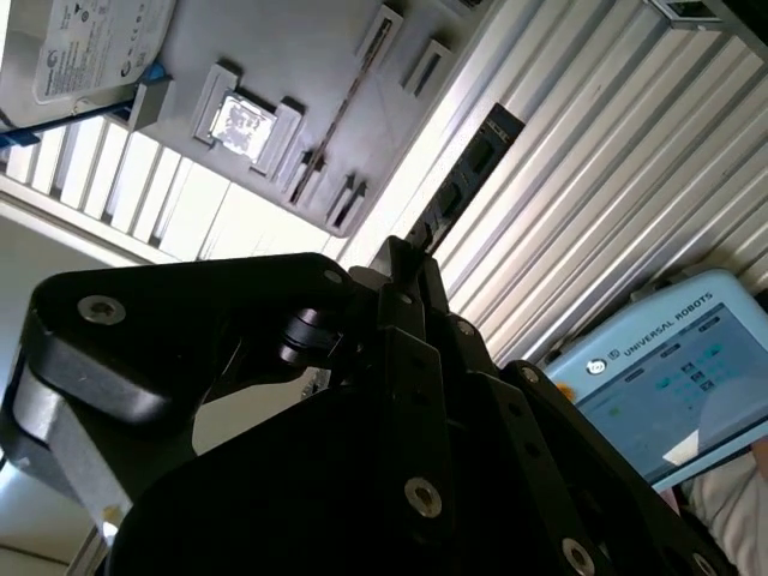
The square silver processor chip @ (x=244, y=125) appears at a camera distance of 324 mm.
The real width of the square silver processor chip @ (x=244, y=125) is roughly 36 mm.
